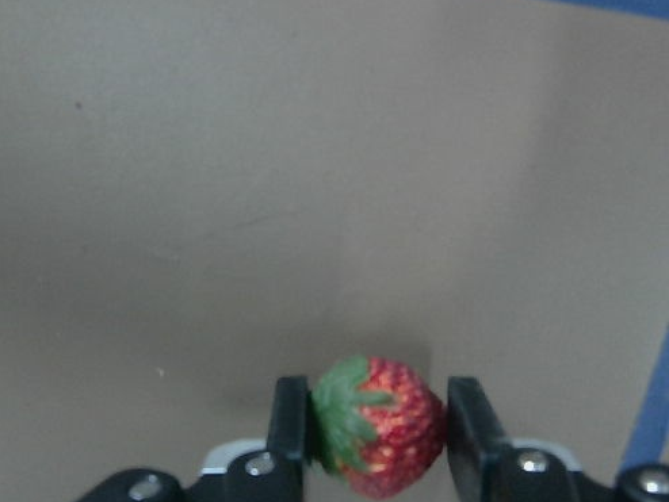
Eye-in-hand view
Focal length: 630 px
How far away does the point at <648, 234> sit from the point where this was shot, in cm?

It's roughly 14.8cm from the lens.

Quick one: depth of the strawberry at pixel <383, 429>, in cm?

About 13.2cm.

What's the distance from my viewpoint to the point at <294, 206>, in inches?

Approximately 5.7in.

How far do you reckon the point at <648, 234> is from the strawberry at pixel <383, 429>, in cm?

Roughly 7.7cm.

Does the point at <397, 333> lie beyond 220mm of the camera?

No

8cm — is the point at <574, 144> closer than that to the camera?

No

